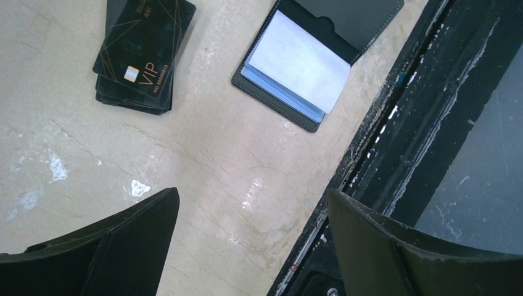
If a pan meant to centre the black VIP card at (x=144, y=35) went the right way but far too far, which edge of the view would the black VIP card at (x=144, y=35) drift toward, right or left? Right.
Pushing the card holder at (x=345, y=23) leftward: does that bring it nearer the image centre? Yes.
